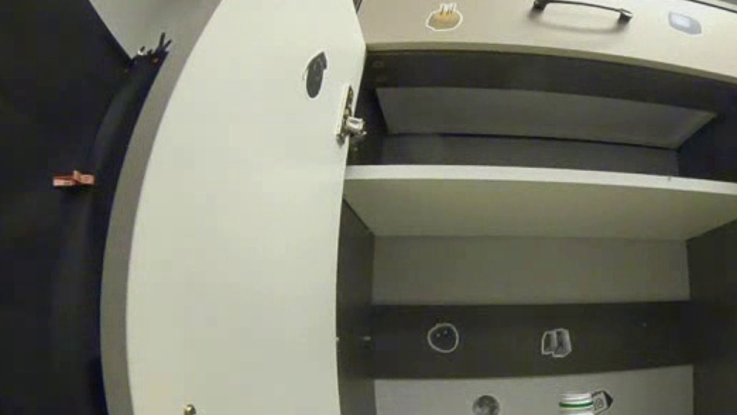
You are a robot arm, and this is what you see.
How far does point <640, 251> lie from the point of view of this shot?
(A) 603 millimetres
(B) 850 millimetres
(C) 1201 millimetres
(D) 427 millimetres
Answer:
A
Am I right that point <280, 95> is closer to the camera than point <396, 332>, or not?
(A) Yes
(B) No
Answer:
A
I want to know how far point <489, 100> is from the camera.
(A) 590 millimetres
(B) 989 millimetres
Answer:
A
